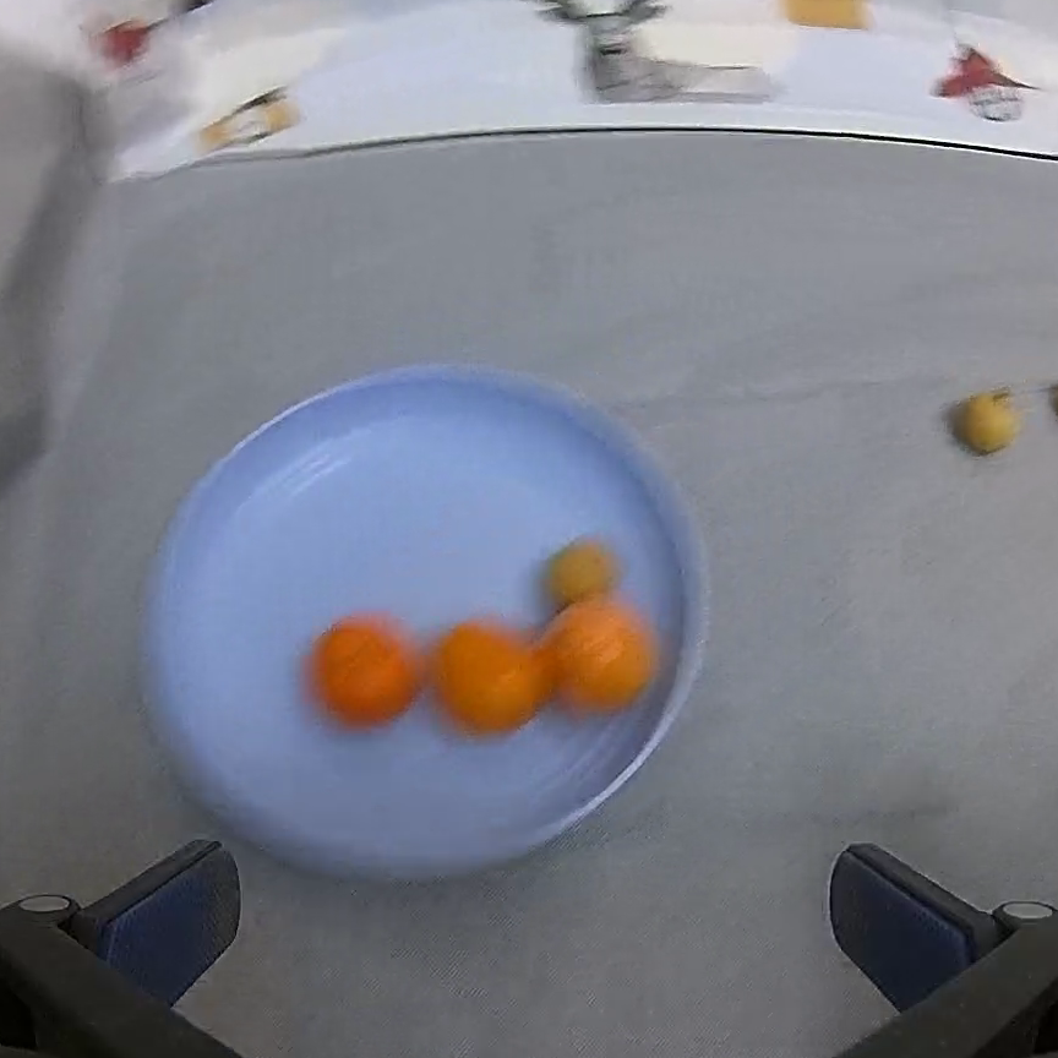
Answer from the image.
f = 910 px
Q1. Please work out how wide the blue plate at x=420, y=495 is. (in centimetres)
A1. 19.6 cm.

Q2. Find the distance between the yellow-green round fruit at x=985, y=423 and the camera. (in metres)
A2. 0.354 m.

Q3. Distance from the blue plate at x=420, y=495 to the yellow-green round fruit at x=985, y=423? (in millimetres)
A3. 241 mm.

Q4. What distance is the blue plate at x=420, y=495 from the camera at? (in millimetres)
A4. 348 mm.

